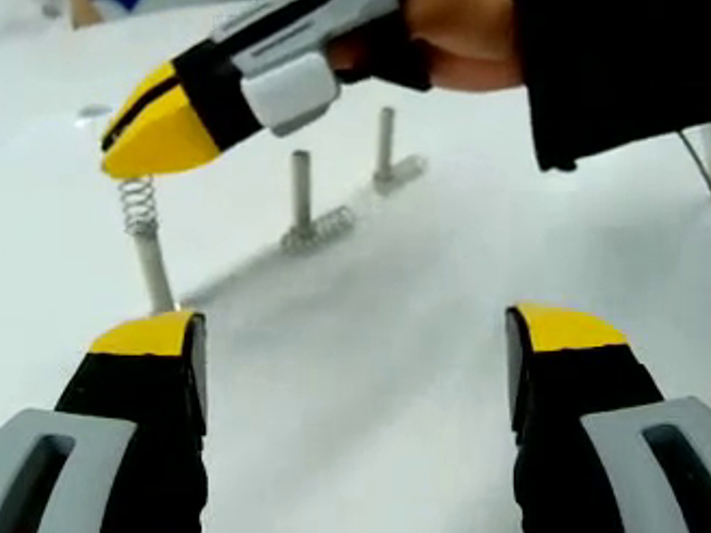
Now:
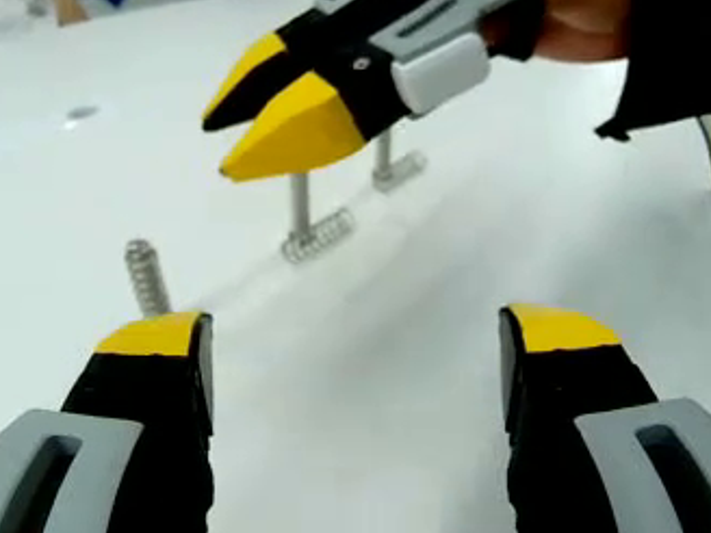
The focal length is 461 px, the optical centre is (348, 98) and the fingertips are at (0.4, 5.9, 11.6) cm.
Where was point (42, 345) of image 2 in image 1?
[47, 333]
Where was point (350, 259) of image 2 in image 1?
[350, 254]
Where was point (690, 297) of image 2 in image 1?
[679, 297]
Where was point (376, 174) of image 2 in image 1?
[377, 175]
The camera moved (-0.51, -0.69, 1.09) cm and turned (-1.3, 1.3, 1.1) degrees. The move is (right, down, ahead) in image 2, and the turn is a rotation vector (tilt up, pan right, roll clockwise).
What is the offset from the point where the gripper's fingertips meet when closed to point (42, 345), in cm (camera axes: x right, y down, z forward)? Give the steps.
Same point in image 1: (47, 333)
Lens distortion: too large to triangulate
Depth by eye ≈ 17.1 cm
Right of the camera ≈ -15.6 cm
Down from the camera ≈ 12.6 cm
From the fingertips = (right, down, depth) - fingertips = (-15.6, 12.6, 17.1) - (0.4, 5.9, 11.6) = (-16.0, 6.7, 5.5) cm
Between the fingers? no
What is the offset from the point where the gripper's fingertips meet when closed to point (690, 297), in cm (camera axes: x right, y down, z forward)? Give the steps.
Same point in image 1: (679, 297)
Lens distortion: too large to triangulate
Depth by eye ≈ 20.2 cm
Right of the camera ≈ 20.7 cm
Down from the camera ≈ 12.0 cm
From the fingertips = (right, down, depth) - fingertips = (20.7, 12.0, 20.2) - (0.4, 5.9, 11.6) = (20.3, 6.1, 8.6) cm
Between the fingers? no
